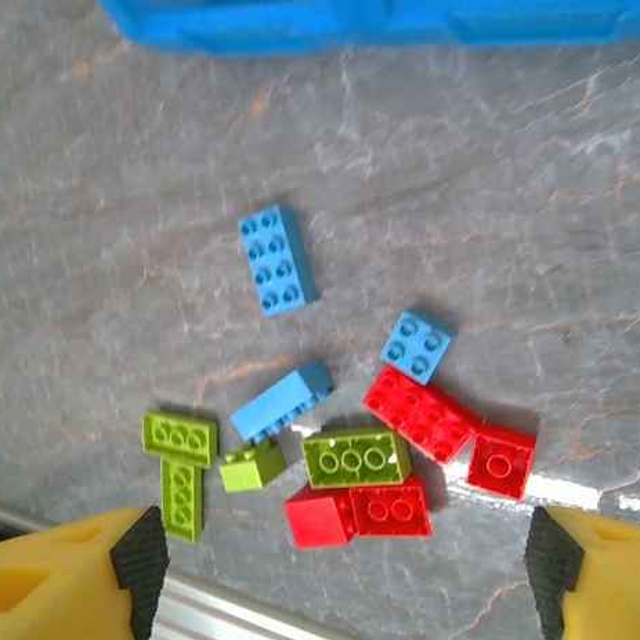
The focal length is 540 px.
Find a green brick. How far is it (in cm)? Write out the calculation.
Position in the image: (354, 456)
Edge pixels: (355, 428), (358, 486)
Size in the image = √((358 − 355)² + (486 − 428)²) = 58 px
Physical size ≈ 3.6 cm
Distance from the camera = focal length × physical size / size in the image = 540 × 3.6 / 58 = 33.5 cm
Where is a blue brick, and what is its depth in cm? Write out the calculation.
Position in the image: (271, 231)
Edge pixels: (264, 211), (291, 308)
Size in the image = √((291 − 264)² + (308 − 211)²) = 101 px
Physical size ≈ 6.3 cm
Distance from the camera = focal length × physical size / size in the image = 540 × 6.3 / 101 = 33.7 cm
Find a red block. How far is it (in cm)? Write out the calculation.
Position in the image: (384, 510)
Edge pixels: (385, 487), (395, 535)
Size in the image = √((395 − 385)² + (535 − 487)²) = 49 px
Physical size ≈ 3.0 cm
Distance from the camera = focal length × physical size / size in the image = 540 × 3.0 / 49 = 33.1 cm
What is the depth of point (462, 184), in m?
0.304
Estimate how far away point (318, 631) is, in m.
0.391
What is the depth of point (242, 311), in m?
0.379
